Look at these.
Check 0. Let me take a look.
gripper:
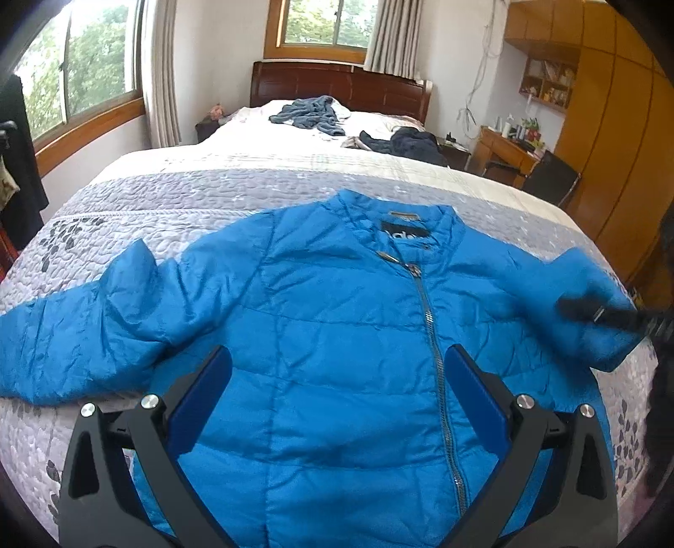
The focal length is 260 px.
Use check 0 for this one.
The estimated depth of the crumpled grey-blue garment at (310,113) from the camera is 1.83 metres.
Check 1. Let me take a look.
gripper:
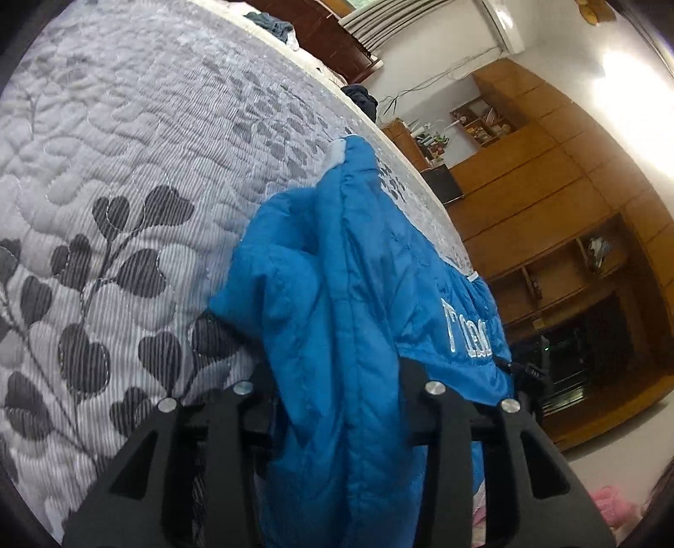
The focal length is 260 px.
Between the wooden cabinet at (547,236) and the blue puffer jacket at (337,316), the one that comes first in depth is the blue puffer jacket.
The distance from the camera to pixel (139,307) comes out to 0.08 metres.
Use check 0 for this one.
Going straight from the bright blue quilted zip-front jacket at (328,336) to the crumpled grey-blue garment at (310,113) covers 2.15 metres.
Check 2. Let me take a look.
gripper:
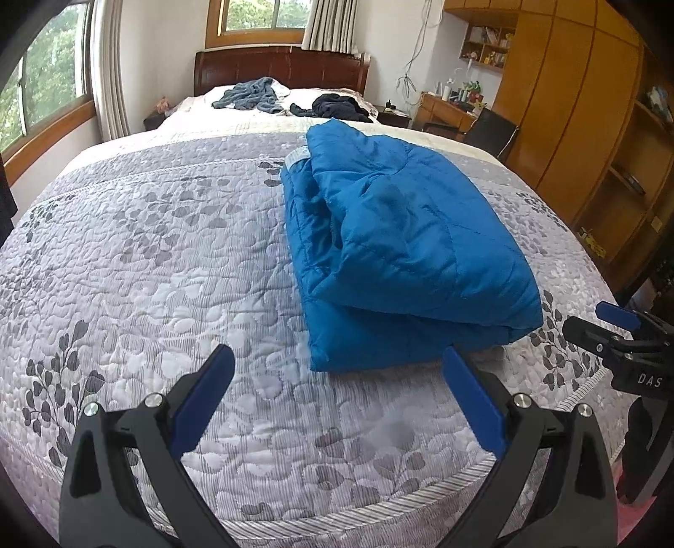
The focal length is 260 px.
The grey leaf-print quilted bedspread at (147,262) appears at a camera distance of 0.24 metres.
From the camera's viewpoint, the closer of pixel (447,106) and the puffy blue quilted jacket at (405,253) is the puffy blue quilted jacket at (405,253).
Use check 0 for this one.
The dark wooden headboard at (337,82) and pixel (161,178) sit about 2.40 metres from each other.
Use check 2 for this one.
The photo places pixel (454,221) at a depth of 0.18 metres.
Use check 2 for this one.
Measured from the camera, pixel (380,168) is 0.21 metres away.
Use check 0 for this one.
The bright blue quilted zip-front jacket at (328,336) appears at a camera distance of 0.21 metres.
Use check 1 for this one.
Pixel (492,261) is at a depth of 1.66 metres.
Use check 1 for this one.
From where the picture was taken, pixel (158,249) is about 0.09 metres away.
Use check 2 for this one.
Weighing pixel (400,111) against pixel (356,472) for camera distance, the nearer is pixel (356,472).
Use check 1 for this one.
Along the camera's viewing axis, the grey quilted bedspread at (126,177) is 0.08 metres out.
